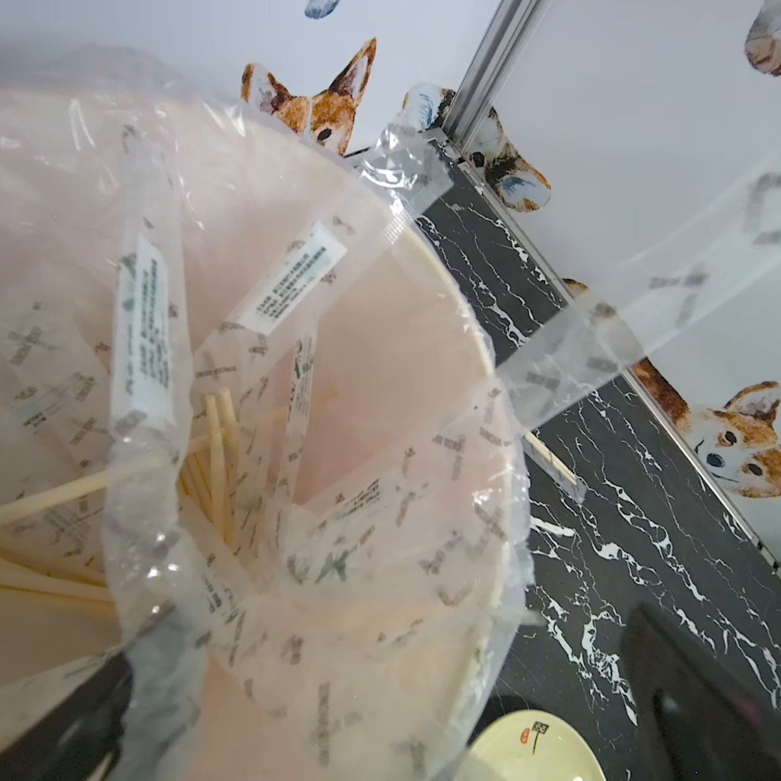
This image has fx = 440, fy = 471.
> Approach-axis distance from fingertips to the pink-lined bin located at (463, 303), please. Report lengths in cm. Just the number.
8.0
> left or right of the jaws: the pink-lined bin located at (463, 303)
right
